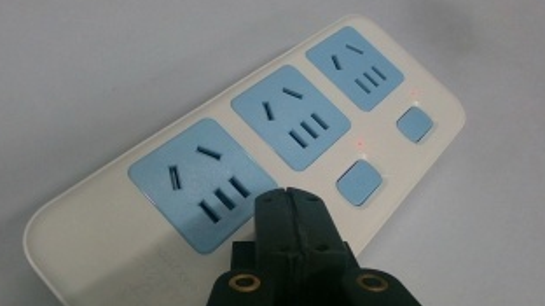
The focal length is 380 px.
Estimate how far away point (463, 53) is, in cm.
22.9
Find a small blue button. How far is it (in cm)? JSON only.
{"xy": [358, 182], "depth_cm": 13.1}
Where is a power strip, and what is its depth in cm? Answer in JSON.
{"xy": [338, 123], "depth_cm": 13.9}
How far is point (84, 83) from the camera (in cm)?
15.1
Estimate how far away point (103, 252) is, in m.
0.099
